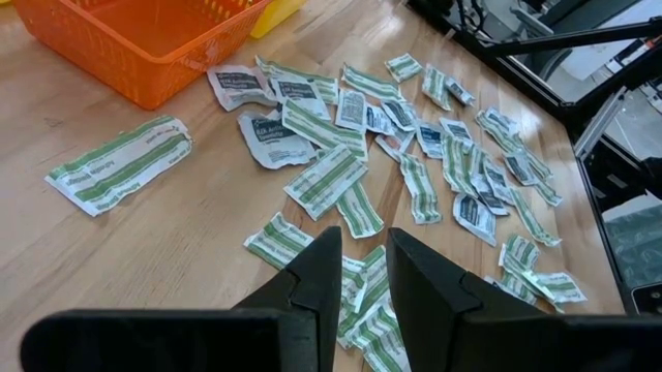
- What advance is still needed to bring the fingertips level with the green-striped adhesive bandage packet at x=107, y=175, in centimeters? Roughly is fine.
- 9 cm.
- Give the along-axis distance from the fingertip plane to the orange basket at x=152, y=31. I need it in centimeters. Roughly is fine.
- 21 cm.
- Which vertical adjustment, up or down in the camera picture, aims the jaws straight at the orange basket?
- Up.
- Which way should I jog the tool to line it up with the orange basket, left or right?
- Left.
